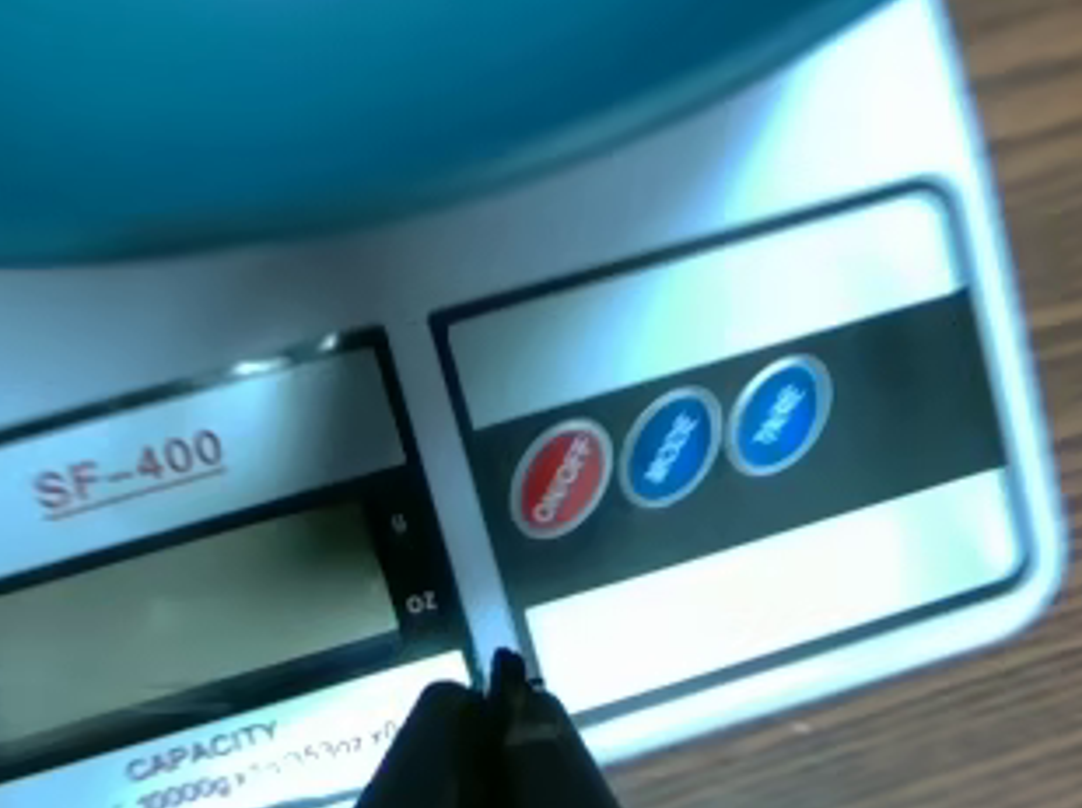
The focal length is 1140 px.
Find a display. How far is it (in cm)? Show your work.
Pixel: (124, 638)
Opposite edges: (154, 555), (200, 716)
Span in the image = sqrt((200 - 154)**2 + (716 - 555)**2) = 167 px
Actual span ~ 2.1 cm
Depth = focal length * actual span / span in the image = 1140 * 2.1 / 167 = 14.3 cm
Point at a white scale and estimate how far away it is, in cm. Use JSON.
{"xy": [607, 424], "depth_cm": 14.3}
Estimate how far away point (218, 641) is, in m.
0.141
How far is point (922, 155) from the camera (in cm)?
14.4
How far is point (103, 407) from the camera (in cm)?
13.8
